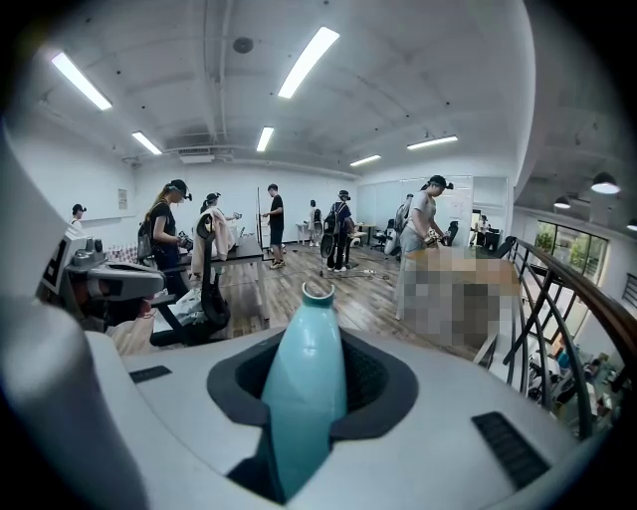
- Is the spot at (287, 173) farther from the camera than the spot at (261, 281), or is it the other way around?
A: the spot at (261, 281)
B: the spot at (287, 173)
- B: the spot at (287, 173)
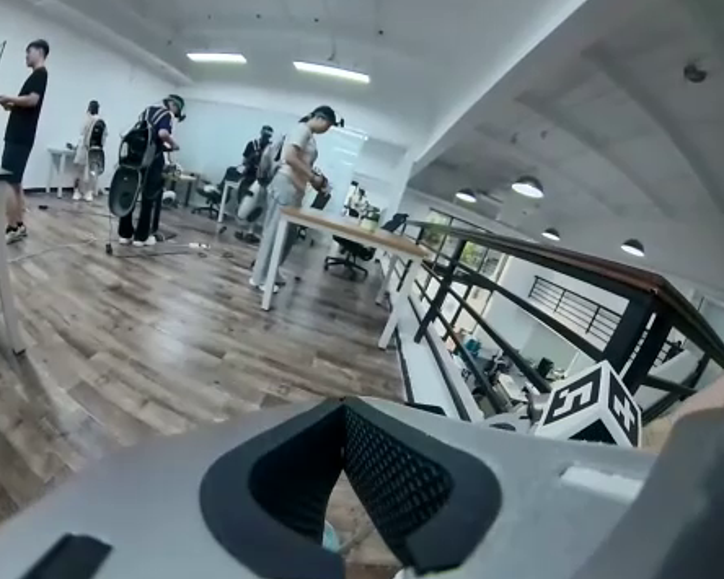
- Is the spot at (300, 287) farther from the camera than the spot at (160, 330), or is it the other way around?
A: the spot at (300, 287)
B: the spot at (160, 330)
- A: the spot at (300, 287)
